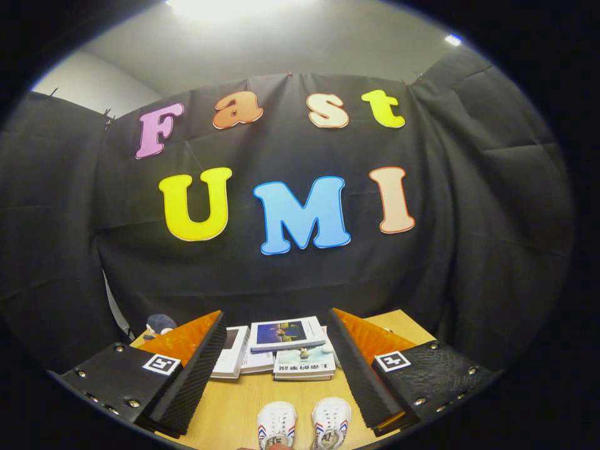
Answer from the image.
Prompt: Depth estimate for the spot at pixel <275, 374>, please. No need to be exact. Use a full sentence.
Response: The distance from the camera to the spot at pixel <275, 374> is 16 inches.

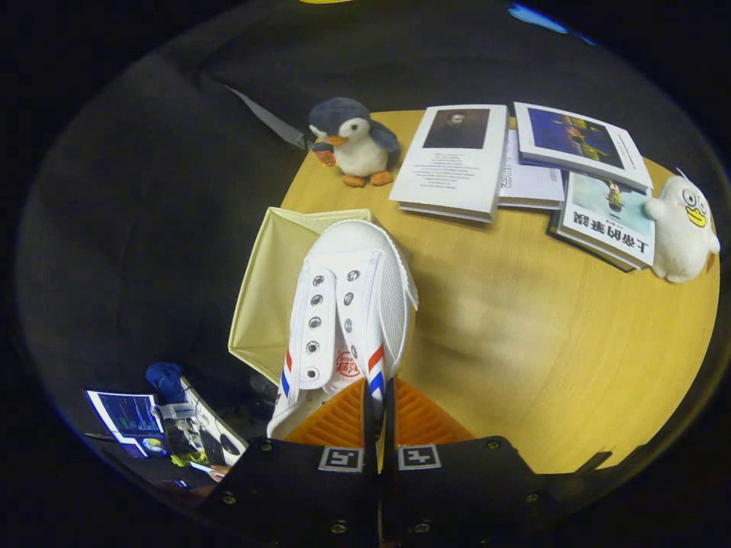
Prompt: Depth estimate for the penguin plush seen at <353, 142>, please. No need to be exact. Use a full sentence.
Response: The distance from the camera to the penguin plush seen at <353, 142> is 15 inches.

